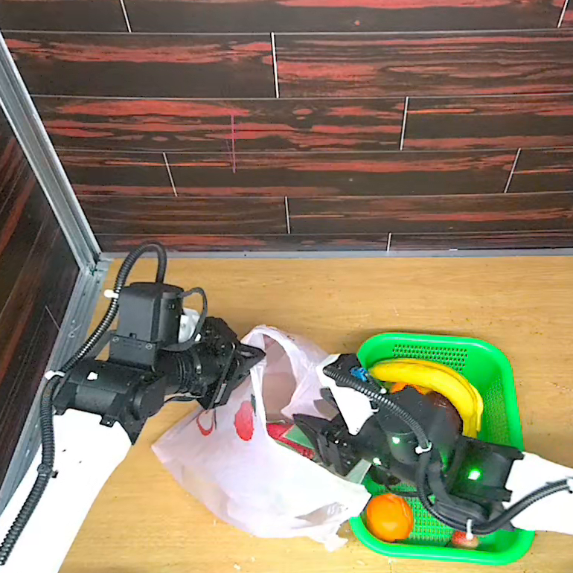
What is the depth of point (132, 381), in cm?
51.2
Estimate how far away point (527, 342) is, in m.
1.057
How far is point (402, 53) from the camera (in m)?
0.881
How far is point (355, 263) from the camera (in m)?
1.245
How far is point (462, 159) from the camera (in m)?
1.049
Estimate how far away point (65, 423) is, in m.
0.487
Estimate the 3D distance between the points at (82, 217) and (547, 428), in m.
1.026
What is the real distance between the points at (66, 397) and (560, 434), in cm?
80.5
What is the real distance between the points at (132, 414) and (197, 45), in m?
0.640
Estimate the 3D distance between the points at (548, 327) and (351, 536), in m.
0.601
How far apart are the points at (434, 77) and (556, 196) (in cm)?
39.5
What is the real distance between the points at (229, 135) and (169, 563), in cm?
73.0
